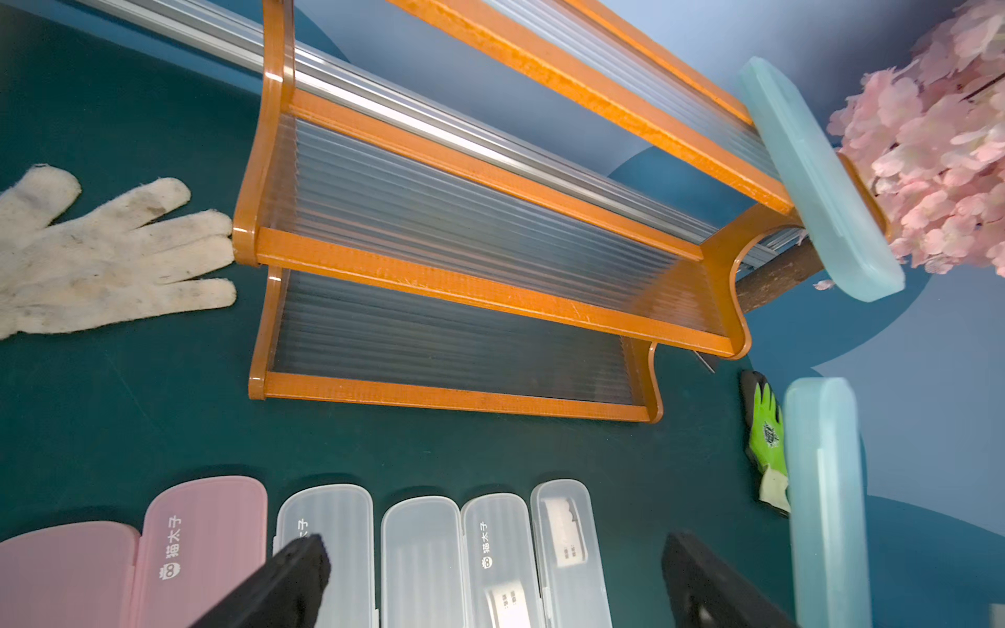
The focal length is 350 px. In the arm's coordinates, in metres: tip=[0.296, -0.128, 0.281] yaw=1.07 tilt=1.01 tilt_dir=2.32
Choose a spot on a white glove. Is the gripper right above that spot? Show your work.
White glove: at (109, 260)
Spot straight below the gripper: (363, 533)
Gap right in the image: about -0.233 m
Gap up in the image: about 0.192 m
Image right, in the arm's axes = (cos(yaw), sin(yaw)) = (cos(1.07), sin(1.07)) = (0.480, 0.877)
Image up, in the arm's axes = (-sin(yaw), cos(yaw)) = (-0.877, 0.480)
Move = gap right * image right + gap up * image up = -0.233 * (0.480, 0.877) + 0.192 * (-0.877, 0.480) = (-0.280, -0.112) m
New position = tip + move = (0.296, -0.128) + (-0.280, -0.112) = (0.016, -0.240) m
Length of the move = sqrt((-0.280)^2 + (-0.112)^2) = 0.302 m
Lined up (within 0.02 m)? 0.302 >= 0.02, so no
